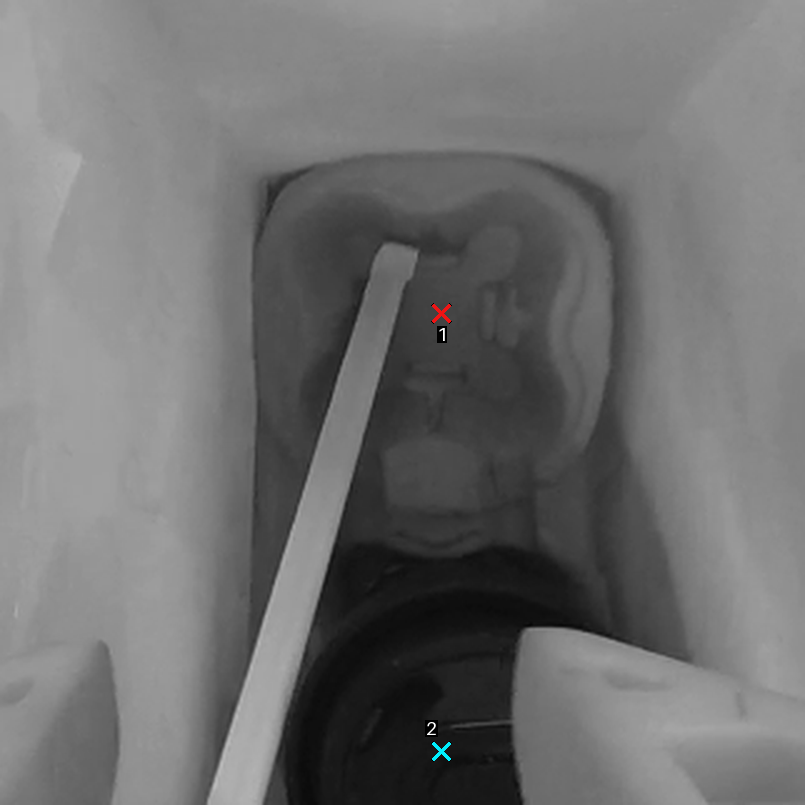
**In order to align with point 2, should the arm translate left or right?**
right

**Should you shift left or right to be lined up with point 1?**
right

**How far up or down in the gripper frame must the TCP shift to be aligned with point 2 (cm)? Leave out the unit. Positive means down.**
+10.8

